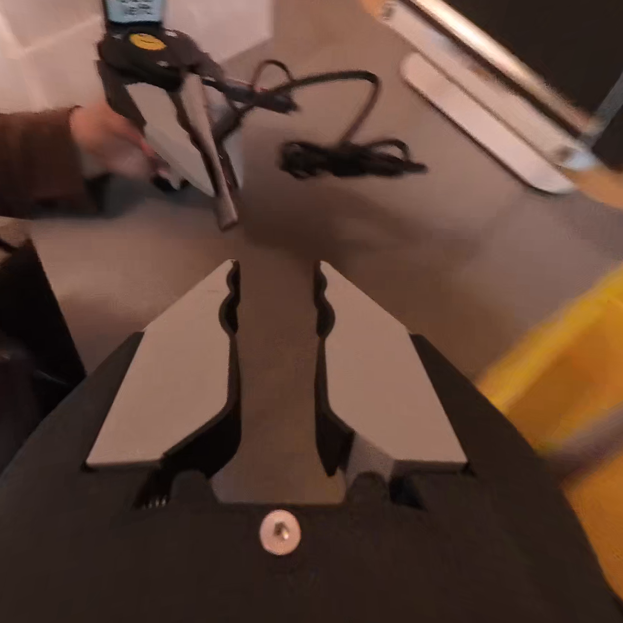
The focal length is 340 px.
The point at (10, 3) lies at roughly 36.8 centimeters from the camera.
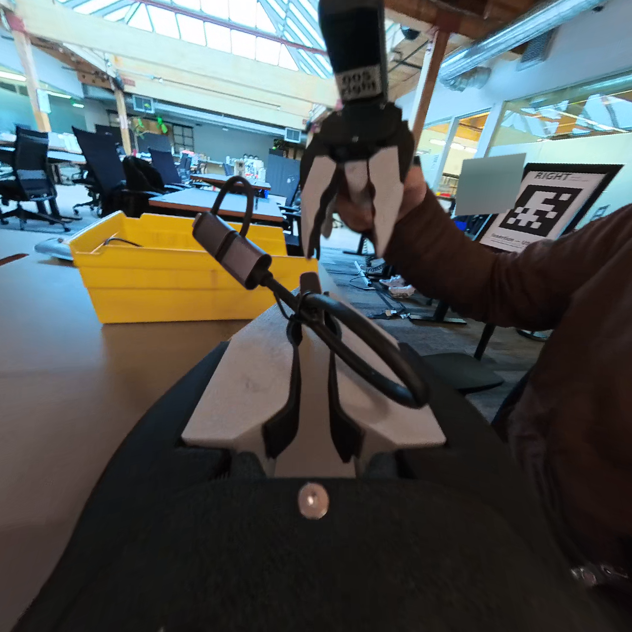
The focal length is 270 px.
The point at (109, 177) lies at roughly 175.5 centimeters from the camera.
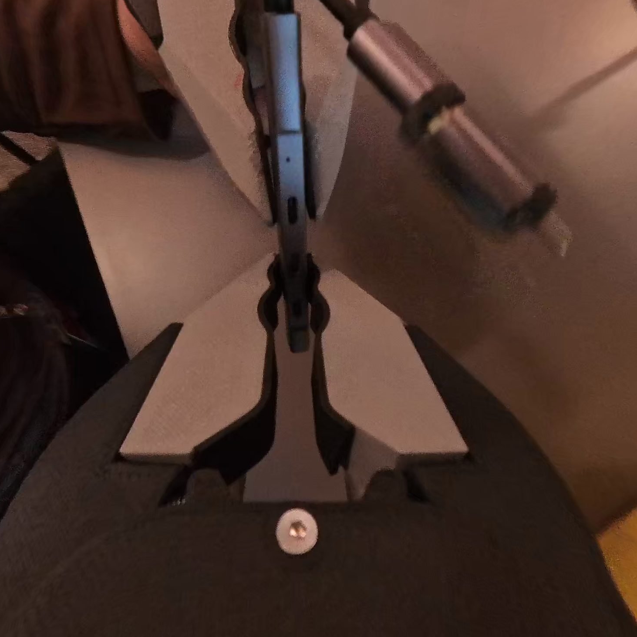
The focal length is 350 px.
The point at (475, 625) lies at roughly 4.6 centimeters from the camera.
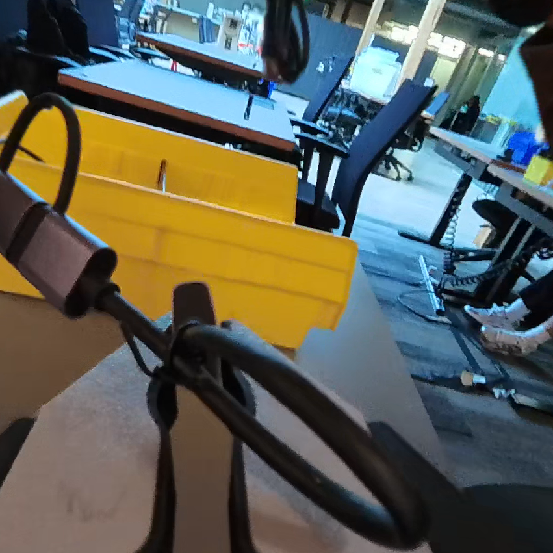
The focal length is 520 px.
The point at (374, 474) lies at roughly 7.0 centimeters from the camera.
